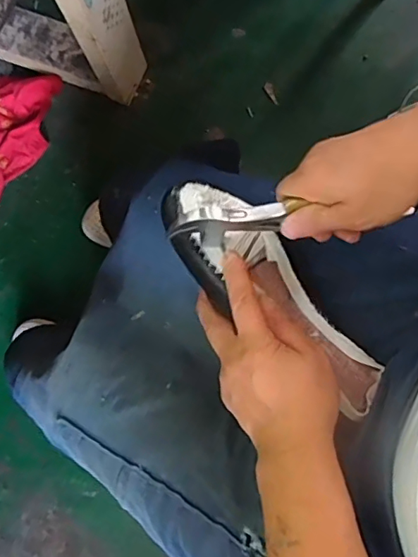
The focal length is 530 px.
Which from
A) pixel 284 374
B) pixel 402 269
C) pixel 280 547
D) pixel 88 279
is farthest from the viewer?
pixel 88 279

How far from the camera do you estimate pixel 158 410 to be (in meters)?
0.47

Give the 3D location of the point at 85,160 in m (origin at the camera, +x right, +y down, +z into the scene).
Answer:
(-0.253, -0.249, 1.062)

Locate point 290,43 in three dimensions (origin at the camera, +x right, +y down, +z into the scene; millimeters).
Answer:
(167, -487, 1034)

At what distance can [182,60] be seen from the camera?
106.2cm

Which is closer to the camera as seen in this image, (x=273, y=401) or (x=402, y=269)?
(x=273, y=401)

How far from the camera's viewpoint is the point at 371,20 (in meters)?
1.09

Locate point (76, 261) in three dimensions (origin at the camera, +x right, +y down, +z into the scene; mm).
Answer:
(-254, -39, 1012)

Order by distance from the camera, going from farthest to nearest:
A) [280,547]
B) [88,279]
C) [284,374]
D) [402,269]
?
[88,279]
[402,269]
[284,374]
[280,547]

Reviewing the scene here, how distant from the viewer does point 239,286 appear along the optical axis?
1.299 ft

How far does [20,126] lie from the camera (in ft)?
3.40

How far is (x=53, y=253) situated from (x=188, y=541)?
708 mm

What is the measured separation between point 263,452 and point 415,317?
0.526ft

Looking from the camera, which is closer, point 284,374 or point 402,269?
point 284,374

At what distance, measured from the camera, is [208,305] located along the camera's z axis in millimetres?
444

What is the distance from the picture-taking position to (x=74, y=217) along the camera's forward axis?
40.80 inches

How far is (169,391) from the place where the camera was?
0.48m

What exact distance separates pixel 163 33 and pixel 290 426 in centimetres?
92.1

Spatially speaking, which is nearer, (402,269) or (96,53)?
(402,269)

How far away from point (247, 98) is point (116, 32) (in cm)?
30.8

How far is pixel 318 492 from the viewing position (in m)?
0.36

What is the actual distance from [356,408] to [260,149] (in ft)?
2.41

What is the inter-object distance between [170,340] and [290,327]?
0.16m
